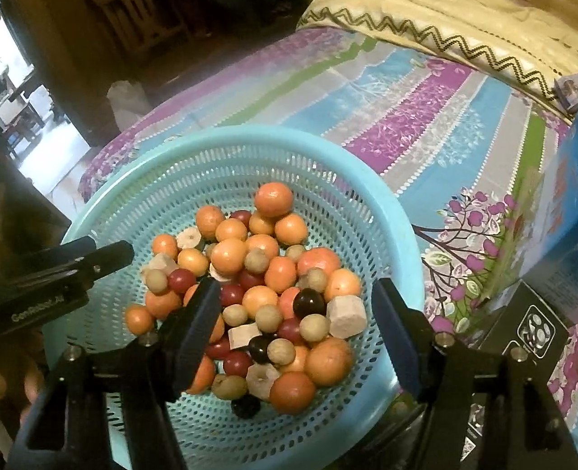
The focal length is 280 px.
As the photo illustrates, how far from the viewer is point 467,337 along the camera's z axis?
17.9cm

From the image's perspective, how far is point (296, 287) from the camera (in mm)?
267

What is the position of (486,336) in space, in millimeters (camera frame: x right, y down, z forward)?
(135, 73, 147)

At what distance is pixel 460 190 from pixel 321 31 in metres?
0.67

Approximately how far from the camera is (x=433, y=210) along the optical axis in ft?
1.03

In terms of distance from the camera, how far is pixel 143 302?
0.31 m

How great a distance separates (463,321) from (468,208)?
151 mm

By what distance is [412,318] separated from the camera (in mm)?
89

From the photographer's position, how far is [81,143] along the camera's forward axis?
171.8 centimetres

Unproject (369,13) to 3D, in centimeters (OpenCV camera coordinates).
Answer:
(24.0, -65.4, 60.6)

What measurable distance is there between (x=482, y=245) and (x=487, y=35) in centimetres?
66.4

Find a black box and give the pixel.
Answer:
[522,331]

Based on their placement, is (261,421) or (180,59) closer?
(261,421)

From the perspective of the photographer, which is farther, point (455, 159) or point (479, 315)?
point (455, 159)

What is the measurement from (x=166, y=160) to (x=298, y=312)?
0.23 m

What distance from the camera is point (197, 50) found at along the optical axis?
973 mm

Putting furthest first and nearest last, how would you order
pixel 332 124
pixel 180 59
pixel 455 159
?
1. pixel 180 59
2. pixel 332 124
3. pixel 455 159

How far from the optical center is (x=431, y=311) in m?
0.25
